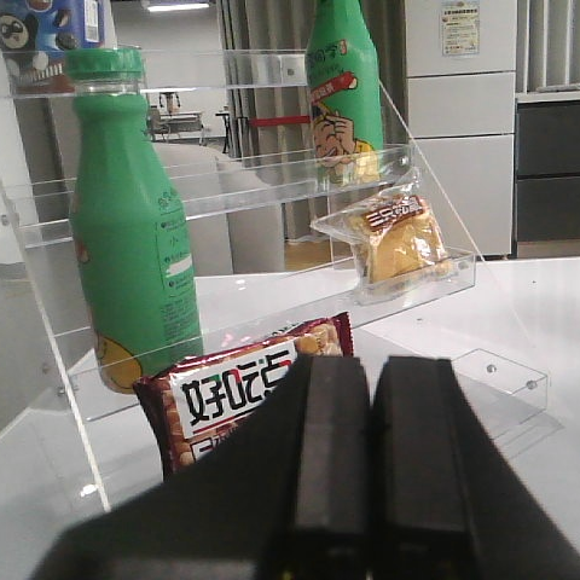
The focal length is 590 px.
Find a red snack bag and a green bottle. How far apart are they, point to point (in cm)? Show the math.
Red snack bag: at (197, 399), depth ≈ 34.0 cm
Green bottle: at (127, 216), depth ≈ 34.5 cm
Difference across the image ≈ 11.3 cm
Depth difference = 34.5 - 34.0 = 0.5 cm
Distance = sqrt(difference across the image^2 + depth difference^2) = sqrt(11.3^2 + 0.5^2) = 11.3 cm
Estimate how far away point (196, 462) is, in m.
0.08
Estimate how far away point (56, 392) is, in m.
0.37
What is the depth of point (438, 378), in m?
0.10
